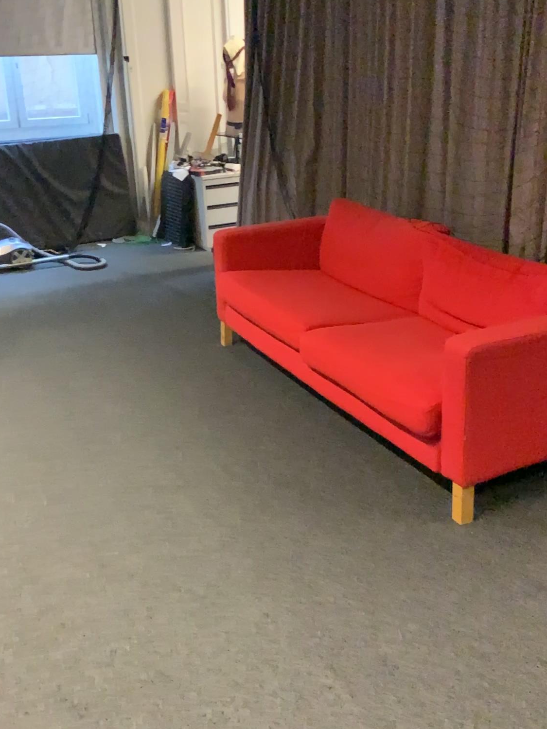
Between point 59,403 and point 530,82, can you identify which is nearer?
point 530,82

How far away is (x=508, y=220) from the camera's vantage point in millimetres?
3504

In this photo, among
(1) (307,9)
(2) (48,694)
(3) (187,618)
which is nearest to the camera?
(2) (48,694)

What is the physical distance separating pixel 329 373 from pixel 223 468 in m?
0.57

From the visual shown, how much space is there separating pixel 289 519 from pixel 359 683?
758 millimetres

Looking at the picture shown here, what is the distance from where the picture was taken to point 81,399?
3.64 metres

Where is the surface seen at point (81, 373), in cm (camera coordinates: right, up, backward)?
(-97, -5, -393)

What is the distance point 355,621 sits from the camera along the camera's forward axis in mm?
2187

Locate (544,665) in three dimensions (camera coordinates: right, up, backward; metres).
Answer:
(0.69, -0.76, -2.00)

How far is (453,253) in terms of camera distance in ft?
11.0

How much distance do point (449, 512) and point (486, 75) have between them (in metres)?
2.08

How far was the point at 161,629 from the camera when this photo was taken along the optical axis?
2187 millimetres

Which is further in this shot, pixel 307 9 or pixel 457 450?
pixel 307 9

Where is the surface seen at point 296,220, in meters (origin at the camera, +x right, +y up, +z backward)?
(0.13, 0.80, -4.31)

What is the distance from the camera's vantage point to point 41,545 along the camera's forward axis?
2.57 meters

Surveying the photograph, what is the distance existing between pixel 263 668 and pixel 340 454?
1.17 meters

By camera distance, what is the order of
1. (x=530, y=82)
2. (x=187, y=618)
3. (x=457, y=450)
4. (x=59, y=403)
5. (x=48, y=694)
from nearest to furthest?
(x=48, y=694)
(x=187, y=618)
(x=457, y=450)
(x=530, y=82)
(x=59, y=403)

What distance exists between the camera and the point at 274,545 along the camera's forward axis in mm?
2535

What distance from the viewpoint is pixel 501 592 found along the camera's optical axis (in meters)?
2.27

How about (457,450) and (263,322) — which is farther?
(263,322)

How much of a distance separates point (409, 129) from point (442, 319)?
1388mm

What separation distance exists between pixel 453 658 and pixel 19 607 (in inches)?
48.2

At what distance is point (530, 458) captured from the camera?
2.66 metres
